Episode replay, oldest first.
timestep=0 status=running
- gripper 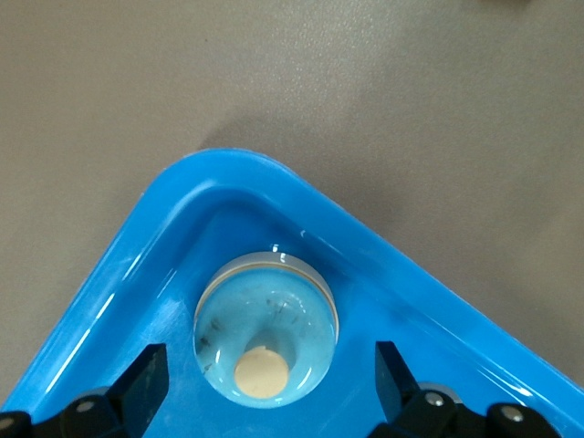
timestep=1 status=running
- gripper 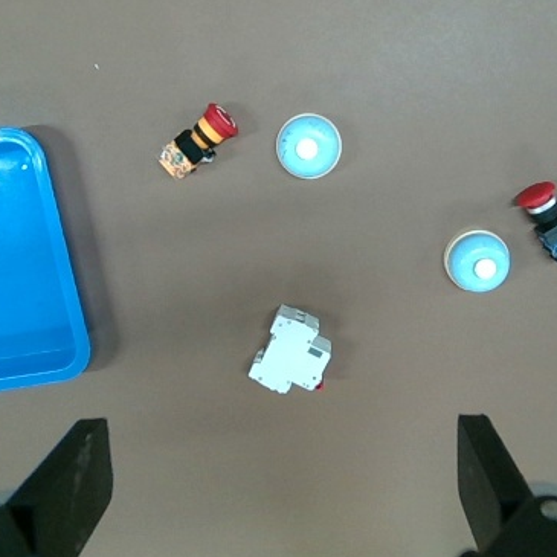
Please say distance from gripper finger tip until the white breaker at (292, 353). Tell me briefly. About 436 millimetres from the white breaker at (292, 353).
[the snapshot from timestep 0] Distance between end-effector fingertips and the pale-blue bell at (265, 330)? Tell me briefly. Distance is 39 millimetres.
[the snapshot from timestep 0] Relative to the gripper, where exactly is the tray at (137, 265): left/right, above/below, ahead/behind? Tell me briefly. Move 46 millimetres to the left, 48 millimetres up and 32 millimetres back.
